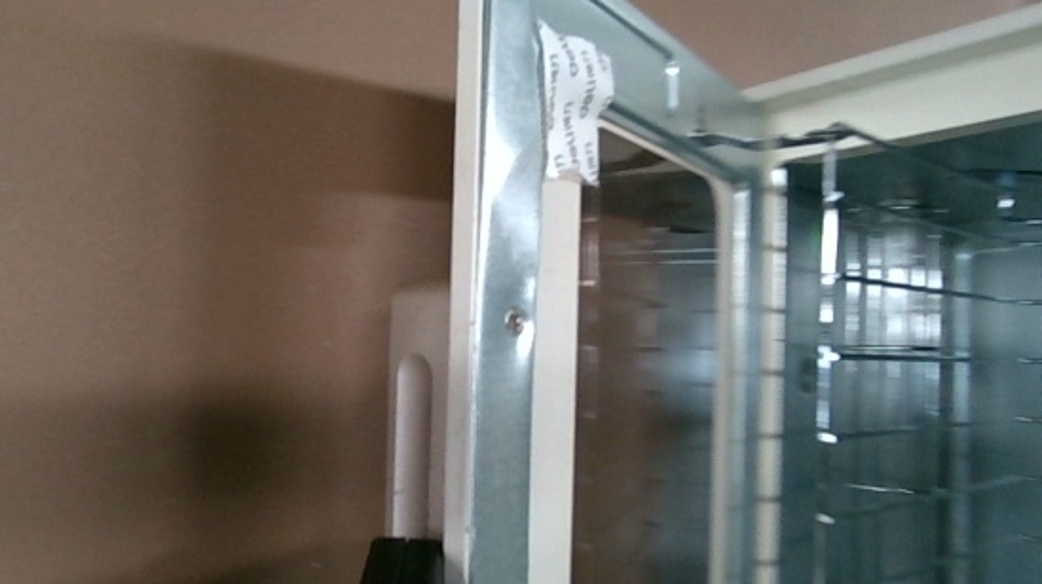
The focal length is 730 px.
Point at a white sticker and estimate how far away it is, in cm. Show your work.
Location: (577, 74)
Edge pixels: (575, 39), (581, 181)
Size in pixels = √((581 - 575)² + (181 - 39)²) = 142 px
Actual size ≈ 3.1 cm
Depth = focal length · actual size / size in pixels = 730 · 3.1 / 142 = 15.9 cm
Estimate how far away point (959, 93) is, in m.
0.217
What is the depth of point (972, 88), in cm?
21.4
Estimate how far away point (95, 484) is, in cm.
17.4
